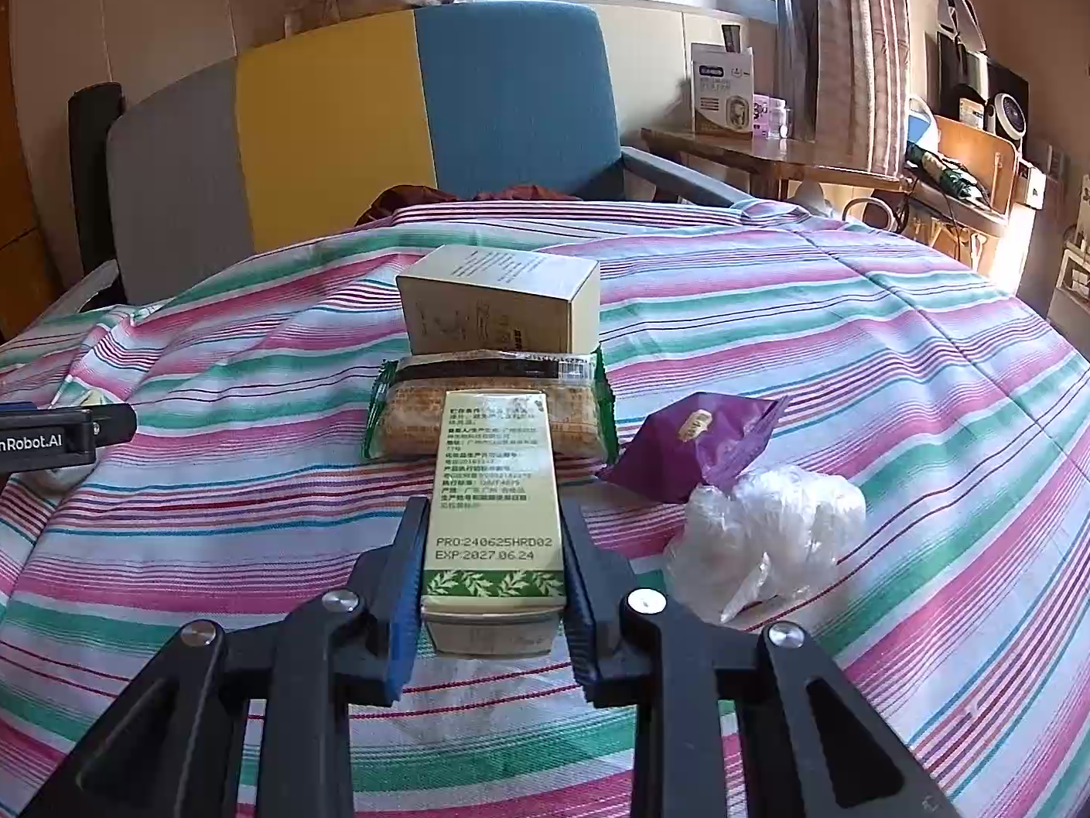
Input: Scanning this image right to left, as in Arabic, would you reach the striped cloth @ x=193, y=528 before or after the centre? Return JSON.
Output: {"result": "after"}
Input: If the purple packet @ x=705, y=438 is struck on the side facing away from the snack packet @ x=408, y=392, which way does it get knocked from the camera's view, right or left? Return JSON.
Output: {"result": "left"}
